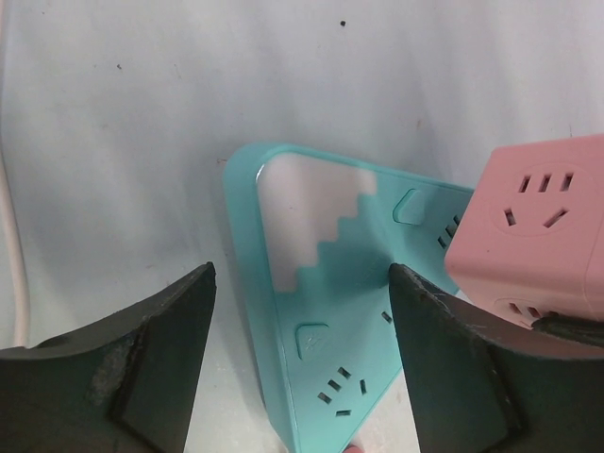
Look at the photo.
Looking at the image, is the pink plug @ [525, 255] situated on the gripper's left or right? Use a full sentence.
Compared with the jaws, the pink plug @ [525, 255] is off to the right.

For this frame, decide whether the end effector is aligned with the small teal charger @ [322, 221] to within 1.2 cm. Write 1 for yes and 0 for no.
0

